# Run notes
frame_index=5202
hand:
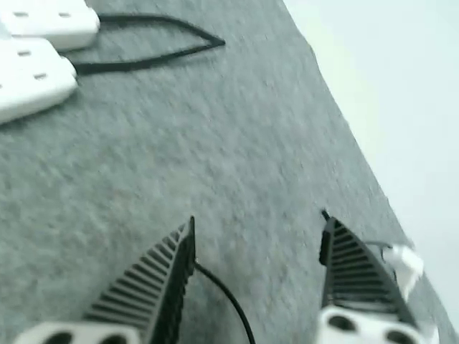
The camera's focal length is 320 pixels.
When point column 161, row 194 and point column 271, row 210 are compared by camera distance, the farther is point column 271, row 210.
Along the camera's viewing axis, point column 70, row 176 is 165 millimetres out.
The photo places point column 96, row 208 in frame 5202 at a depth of 169 millimetres.
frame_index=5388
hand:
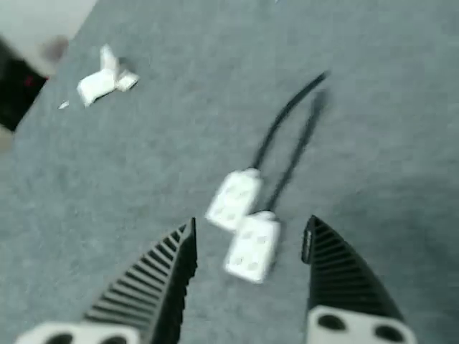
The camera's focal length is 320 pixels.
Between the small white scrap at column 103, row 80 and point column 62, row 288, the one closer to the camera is point column 62, row 288.
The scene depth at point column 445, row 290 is 227 millimetres.
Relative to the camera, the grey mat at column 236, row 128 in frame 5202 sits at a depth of 266 millimetres.
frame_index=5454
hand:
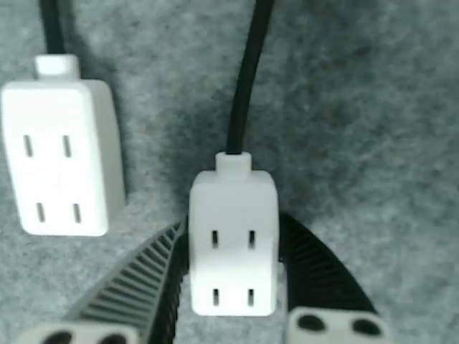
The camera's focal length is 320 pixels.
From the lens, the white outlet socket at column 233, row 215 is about 102 millimetres away.
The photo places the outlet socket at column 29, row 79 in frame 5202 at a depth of 145 millimetres.
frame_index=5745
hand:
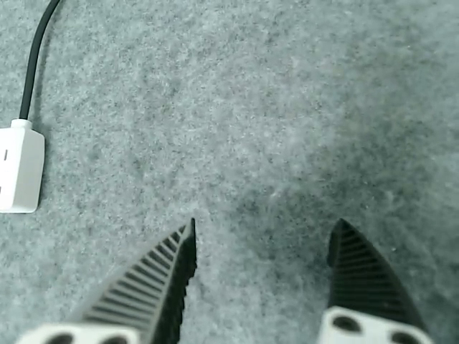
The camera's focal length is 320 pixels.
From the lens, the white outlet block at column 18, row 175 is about 178 millimetres away.
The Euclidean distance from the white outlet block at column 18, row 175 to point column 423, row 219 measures 204 millimetres.
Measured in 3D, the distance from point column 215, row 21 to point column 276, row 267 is 140 millimetres.
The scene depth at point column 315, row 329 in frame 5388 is 72 millimetres.
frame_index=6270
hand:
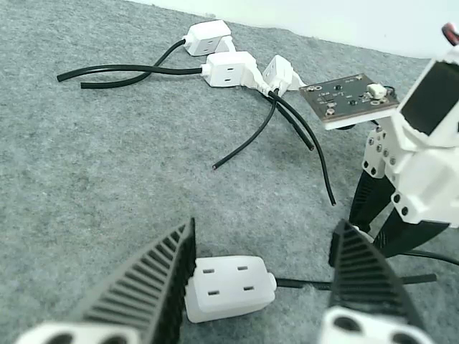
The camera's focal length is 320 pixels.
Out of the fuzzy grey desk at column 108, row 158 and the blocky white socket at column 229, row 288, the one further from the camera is the fuzzy grey desk.
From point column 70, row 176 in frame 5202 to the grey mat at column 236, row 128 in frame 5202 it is 139 millimetres.
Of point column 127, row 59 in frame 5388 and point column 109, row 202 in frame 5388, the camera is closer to point column 109, row 202 in frame 5388.
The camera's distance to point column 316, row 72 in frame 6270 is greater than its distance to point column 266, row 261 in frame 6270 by 203 millimetres.
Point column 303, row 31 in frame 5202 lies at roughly 414 millimetres from the camera.
